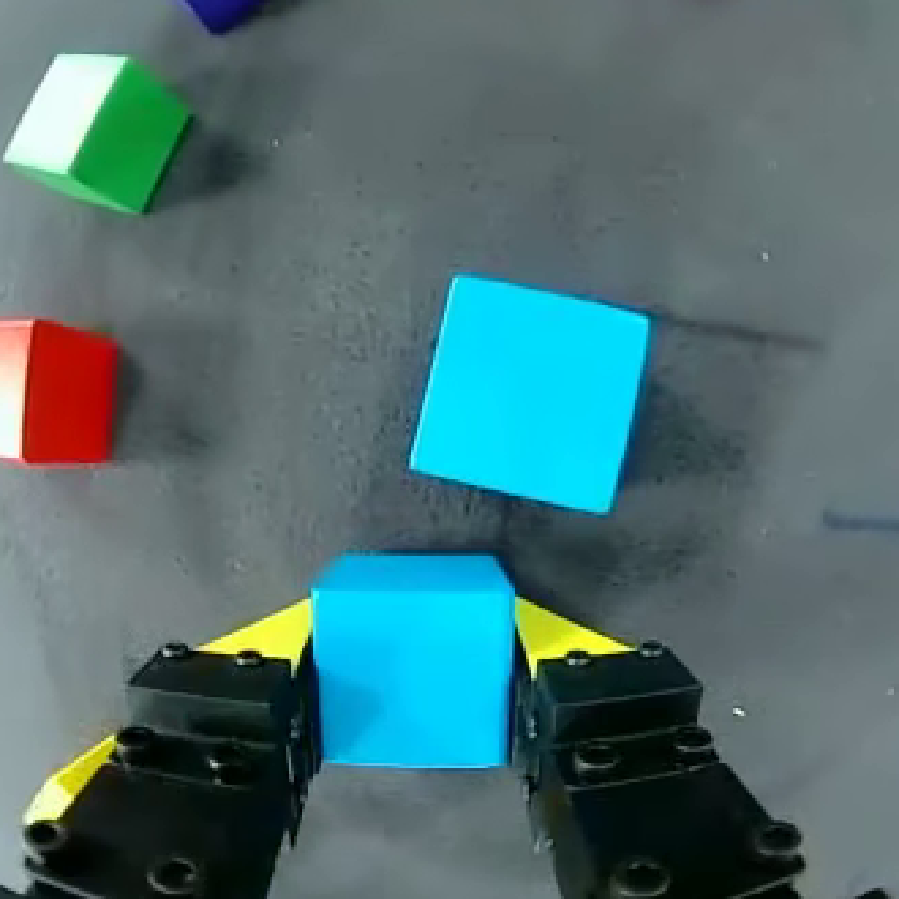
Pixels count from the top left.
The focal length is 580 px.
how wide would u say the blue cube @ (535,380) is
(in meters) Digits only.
0.029
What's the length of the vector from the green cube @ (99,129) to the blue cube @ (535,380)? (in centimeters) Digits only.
10.4
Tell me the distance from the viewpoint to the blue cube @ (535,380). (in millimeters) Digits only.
81
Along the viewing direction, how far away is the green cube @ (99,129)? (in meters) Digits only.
0.099
